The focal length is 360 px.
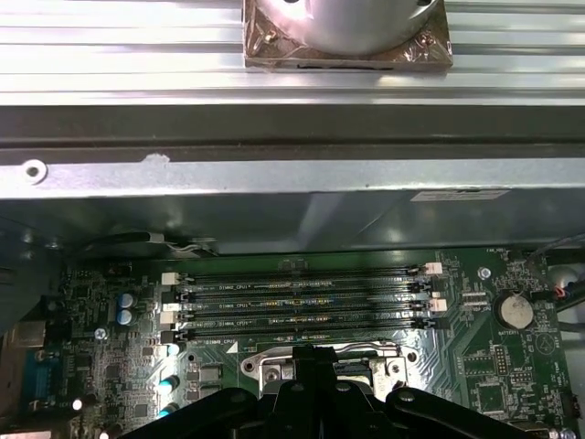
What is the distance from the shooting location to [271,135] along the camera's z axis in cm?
7.4

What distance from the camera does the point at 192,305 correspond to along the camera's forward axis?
208 mm

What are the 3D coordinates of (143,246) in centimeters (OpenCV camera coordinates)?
(-7.8, 1.2, 18.7)

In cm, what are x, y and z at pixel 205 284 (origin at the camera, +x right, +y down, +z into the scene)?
(-5.1, 3.6, 21.3)

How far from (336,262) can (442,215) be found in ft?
0.282

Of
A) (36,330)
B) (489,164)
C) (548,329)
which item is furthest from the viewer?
(548,329)

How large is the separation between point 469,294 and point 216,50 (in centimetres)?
25.0

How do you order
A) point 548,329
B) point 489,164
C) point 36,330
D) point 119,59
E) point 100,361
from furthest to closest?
point 119,59
point 548,329
point 100,361
point 36,330
point 489,164

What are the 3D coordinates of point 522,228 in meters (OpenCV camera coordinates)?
(0.117, 0.002, 0.183)

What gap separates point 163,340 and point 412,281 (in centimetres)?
14.7

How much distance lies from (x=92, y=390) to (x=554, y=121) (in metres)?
0.237

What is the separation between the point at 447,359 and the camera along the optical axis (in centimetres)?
21.6

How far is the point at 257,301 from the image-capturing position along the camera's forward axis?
21.4cm

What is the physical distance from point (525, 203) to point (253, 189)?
0.385ft

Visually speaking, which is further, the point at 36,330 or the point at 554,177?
the point at 36,330

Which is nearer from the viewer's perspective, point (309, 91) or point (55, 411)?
point (55, 411)

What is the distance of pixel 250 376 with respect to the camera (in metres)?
0.205

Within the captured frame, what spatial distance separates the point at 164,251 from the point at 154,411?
0.291 feet

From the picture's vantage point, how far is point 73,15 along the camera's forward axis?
10.52 inches

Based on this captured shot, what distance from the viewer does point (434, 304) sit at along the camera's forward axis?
0.204 meters

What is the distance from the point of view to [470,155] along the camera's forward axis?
77 millimetres

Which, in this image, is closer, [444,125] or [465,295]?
[444,125]

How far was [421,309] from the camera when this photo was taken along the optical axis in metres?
0.214
